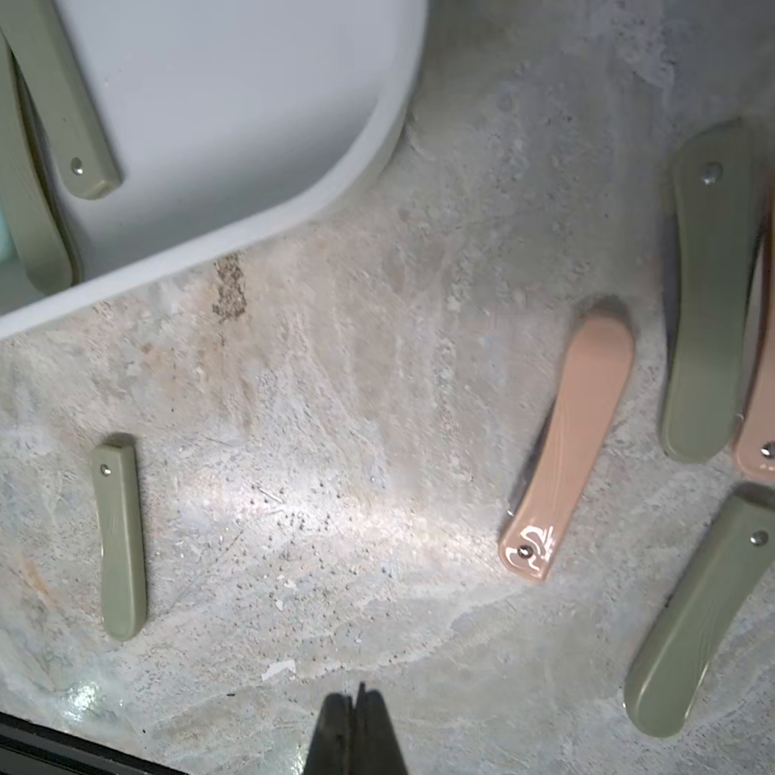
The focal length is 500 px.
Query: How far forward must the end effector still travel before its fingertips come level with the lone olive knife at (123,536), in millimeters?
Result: 130 millimeters
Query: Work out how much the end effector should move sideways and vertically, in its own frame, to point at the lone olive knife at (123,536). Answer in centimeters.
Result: left by 10.7 centimeters, then down by 6.0 centimeters
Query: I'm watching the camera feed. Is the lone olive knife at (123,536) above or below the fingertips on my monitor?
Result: above
